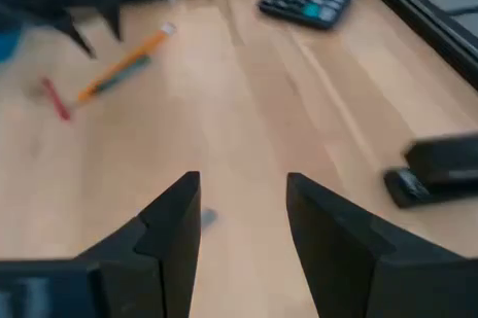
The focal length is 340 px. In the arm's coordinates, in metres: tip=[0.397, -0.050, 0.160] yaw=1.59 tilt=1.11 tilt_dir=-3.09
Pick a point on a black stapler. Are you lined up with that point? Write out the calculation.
Black stapler: at (466, 170)
Going straight down, the gripper lands: below the picture
Error right in the picture ≈ 0.169 m
Error up in the picture ≈ 0.088 m
Picture right, in the arm's axes = (cos(yaw), sin(yaw)) = (cos(1.59), sin(1.59)) = (-0.019, 1.000)
Picture up, in the arm's axes = (-sin(yaw), cos(yaw)) = (-1.000, -0.019)
Move = error right * picture right + error up * picture up = 0.169 * (-0.019, 1.000) + 0.088 * (-1.000, -0.019) = (-0.091, 0.167) m
Goal = tip + move = (0.397, -0.050) + (-0.091, 0.167) = (0.306, 0.117) m
Distance to move = sqrt((-0.091)^2 + 0.167^2) = 0.190 m
Lined up (within 0.02 m)? 0.190 >= 0.02, so no
